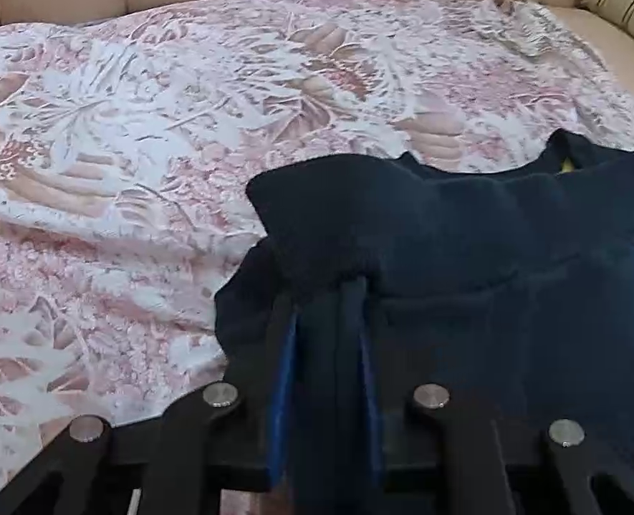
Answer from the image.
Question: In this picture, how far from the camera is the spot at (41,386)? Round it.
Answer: Somewhere near 15 cm.

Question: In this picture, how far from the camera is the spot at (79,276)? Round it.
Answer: Somewhere near 18 cm.

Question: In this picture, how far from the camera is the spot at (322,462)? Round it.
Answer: Somewhere near 11 cm.

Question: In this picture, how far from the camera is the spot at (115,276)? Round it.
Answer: Somewhere near 18 cm.

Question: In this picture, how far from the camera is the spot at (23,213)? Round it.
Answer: Somewhere near 18 cm.

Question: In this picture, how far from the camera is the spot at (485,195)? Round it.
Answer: Somewhere near 18 cm.

